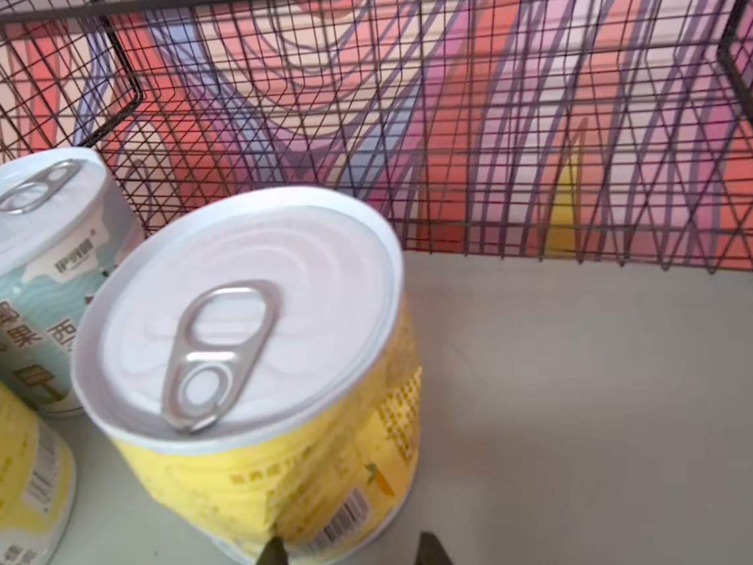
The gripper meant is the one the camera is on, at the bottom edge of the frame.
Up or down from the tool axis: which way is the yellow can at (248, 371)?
Up

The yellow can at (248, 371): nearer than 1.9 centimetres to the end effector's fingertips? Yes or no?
No

